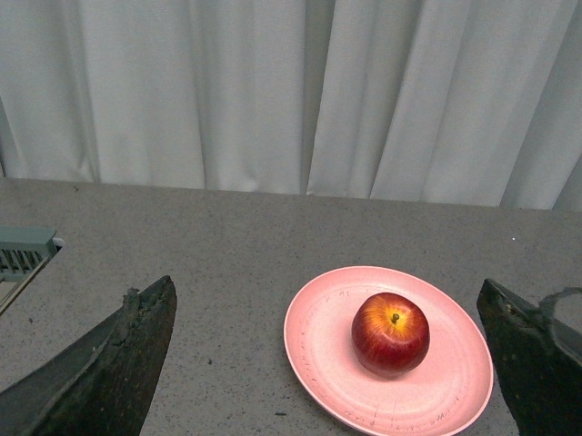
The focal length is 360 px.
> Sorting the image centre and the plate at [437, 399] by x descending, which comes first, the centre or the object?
the object
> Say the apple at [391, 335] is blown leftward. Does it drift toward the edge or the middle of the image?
the middle
